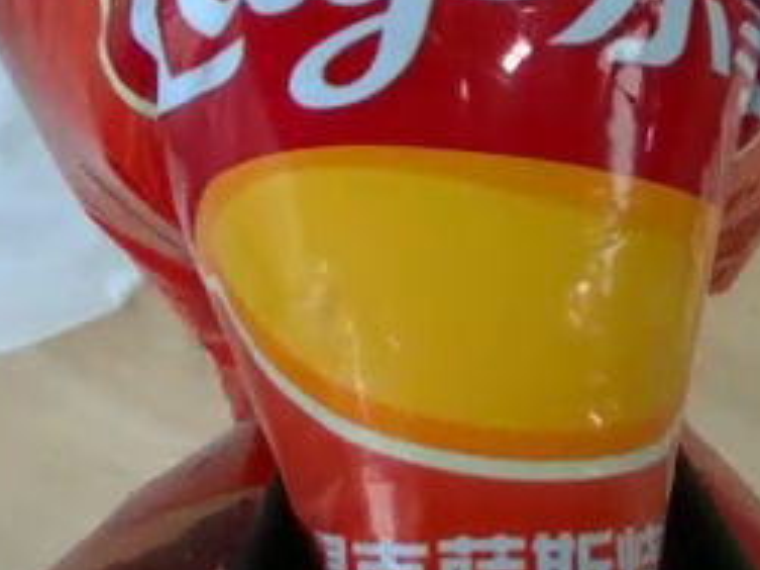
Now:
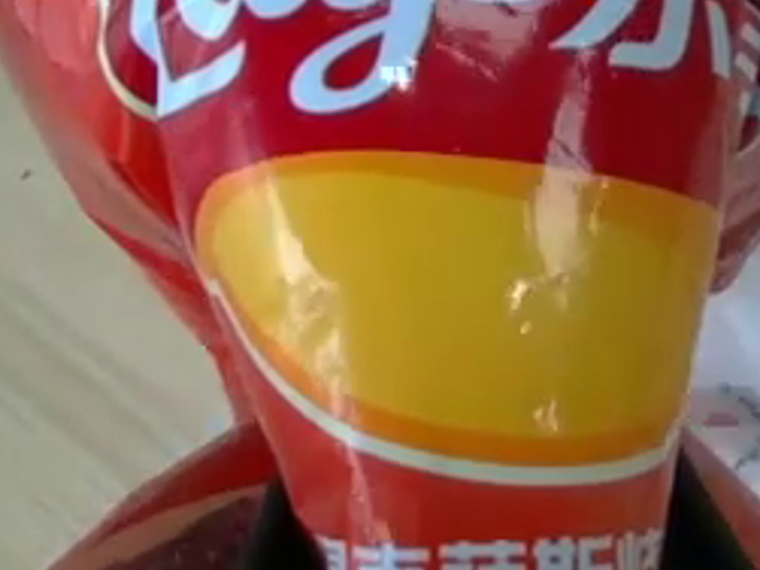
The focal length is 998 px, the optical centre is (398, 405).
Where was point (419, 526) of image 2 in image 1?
moved
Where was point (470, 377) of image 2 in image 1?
moved
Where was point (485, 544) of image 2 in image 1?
moved
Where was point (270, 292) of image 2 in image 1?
moved
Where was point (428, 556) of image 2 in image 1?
moved
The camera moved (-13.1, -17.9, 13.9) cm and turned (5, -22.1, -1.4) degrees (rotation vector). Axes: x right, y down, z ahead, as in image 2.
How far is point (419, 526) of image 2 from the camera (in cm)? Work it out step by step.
Match in image 1: it moved, so can't triangulate
Estimated depth ≈ 6.4 cm
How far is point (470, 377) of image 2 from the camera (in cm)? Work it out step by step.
Match in image 1: it moved, so can't triangulate
Estimated depth ≈ 6.2 cm
